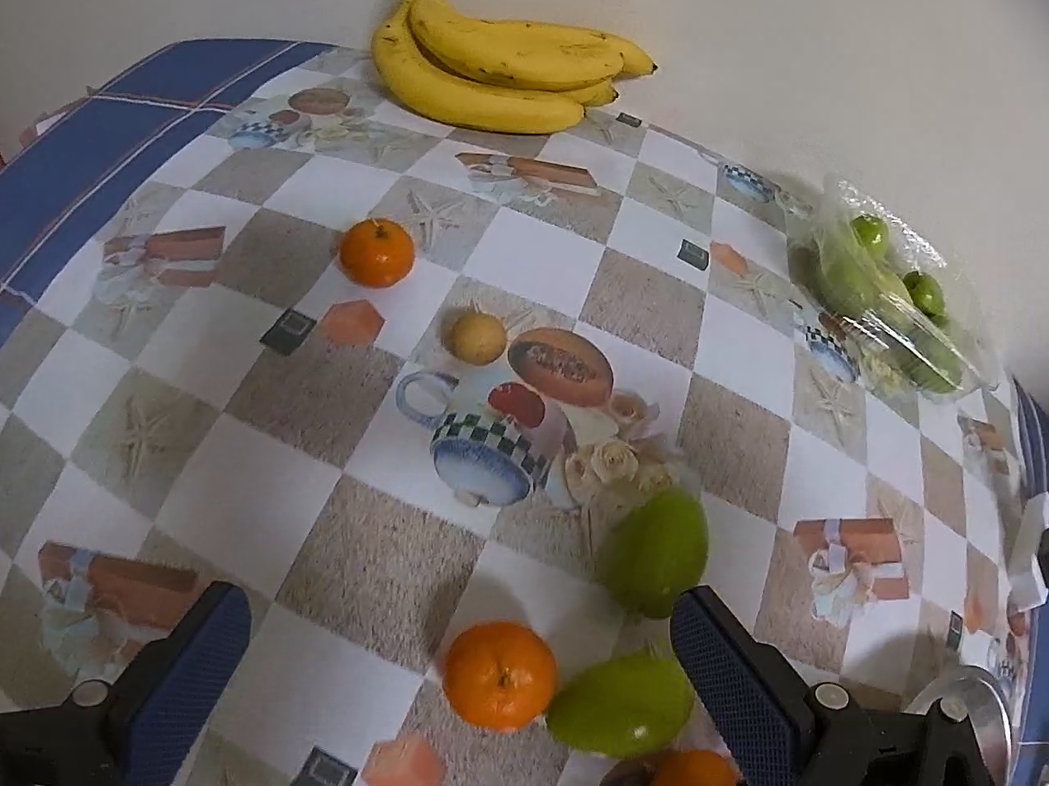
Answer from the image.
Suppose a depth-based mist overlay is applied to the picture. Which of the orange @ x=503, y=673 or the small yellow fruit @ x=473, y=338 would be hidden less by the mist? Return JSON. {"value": "the orange"}
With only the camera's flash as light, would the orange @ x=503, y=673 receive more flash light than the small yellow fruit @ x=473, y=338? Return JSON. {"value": "yes"}
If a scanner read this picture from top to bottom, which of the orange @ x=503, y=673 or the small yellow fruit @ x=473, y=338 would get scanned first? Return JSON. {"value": "the small yellow fruit"}
